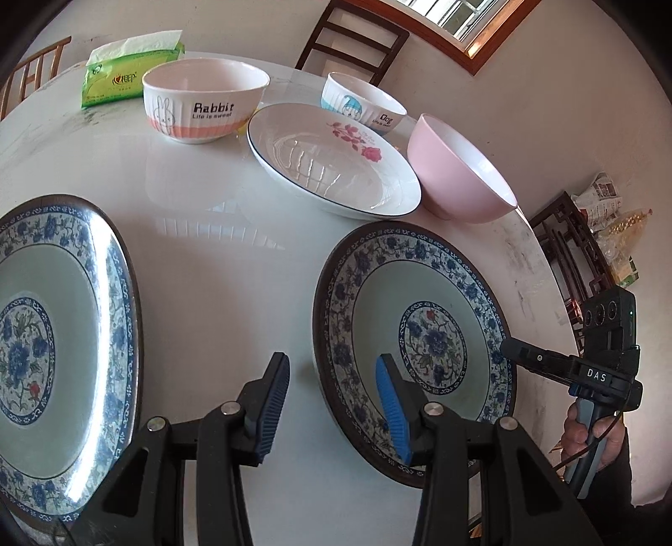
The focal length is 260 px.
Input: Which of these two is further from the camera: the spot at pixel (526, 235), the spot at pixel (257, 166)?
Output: The spot at pixel (526, 235).
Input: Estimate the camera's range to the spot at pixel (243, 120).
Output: 17.2 cm.
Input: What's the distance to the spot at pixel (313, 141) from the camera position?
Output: 24.3 cm.
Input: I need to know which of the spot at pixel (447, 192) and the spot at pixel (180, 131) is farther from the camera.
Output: The spot at pixel (447, 192).
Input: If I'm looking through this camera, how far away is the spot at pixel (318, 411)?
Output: 12.7 cm.
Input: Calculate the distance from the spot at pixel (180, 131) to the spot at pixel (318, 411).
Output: 21.8 cm.
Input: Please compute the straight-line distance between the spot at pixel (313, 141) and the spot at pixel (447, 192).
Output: 14.8 cm.
